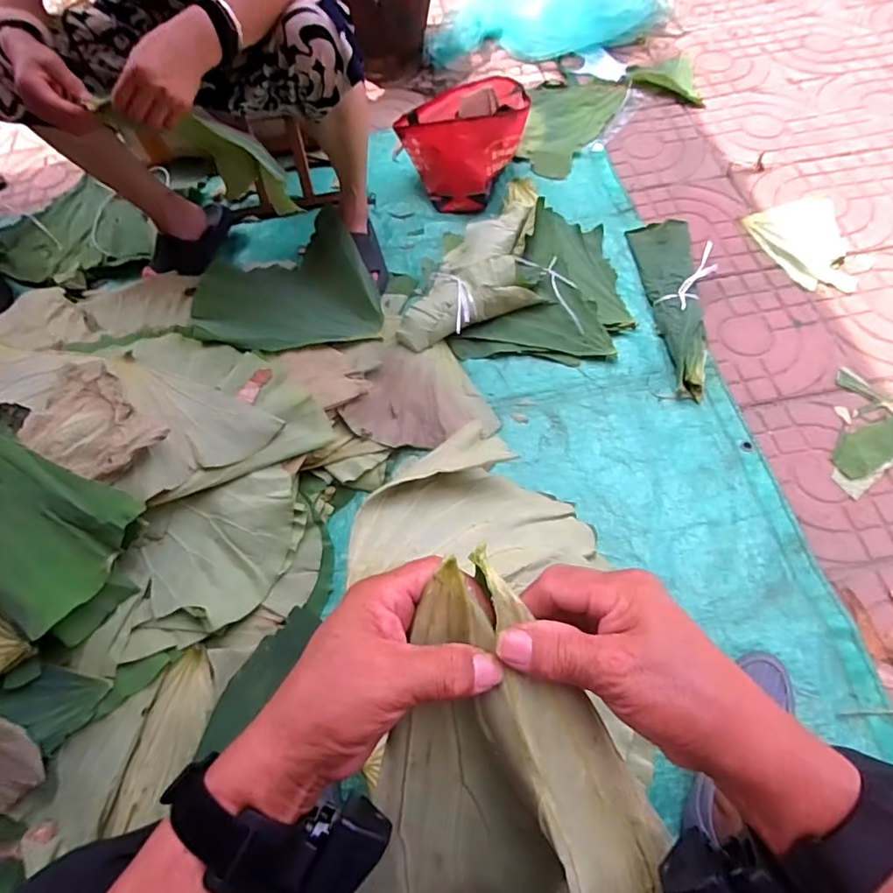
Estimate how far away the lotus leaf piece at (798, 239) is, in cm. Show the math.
Edges: (815, 196), (846, 293)
Real size ≈ 21.4 cm
Size in pixels = √((846 - 815)² + (293 - 196)²) = 102 px
Focal length ≈ 550 px
Distance from the camera = focal length × real size / size in pixels = 550 × 21.4 / 102 = 115.4 cm
